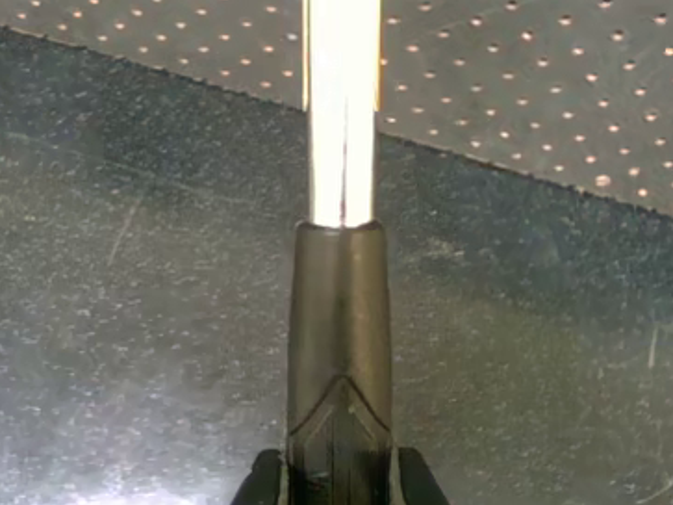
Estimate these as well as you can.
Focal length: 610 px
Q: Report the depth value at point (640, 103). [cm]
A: 31.0cm
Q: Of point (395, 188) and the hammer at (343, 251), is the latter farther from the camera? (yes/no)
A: No
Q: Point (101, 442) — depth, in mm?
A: 293mm
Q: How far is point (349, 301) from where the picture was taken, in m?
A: 0.084m
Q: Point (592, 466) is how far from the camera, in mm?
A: 309mm
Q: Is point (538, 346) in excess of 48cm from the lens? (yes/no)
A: No
